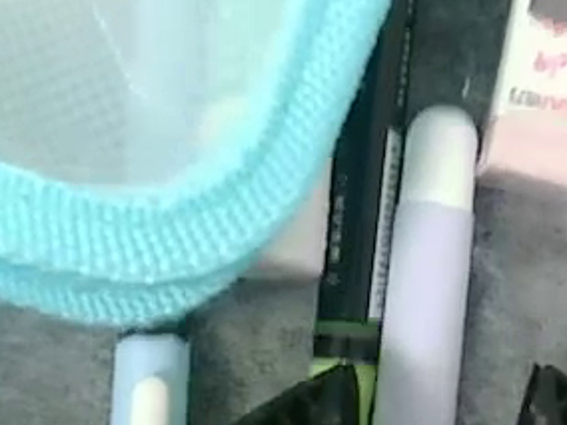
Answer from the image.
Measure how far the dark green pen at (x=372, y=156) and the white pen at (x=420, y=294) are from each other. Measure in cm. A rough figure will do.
Approximately 2 centimeters.
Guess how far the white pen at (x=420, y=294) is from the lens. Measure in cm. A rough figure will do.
Approximately 13 centimeters.
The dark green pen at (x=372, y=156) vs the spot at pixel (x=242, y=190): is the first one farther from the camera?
Yes.
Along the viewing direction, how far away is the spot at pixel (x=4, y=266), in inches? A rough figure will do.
Approximately 4 inches.
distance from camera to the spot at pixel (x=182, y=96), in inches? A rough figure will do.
Approximately 5 inches.
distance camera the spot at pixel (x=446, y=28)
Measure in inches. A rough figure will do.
Approximately 6 inches.
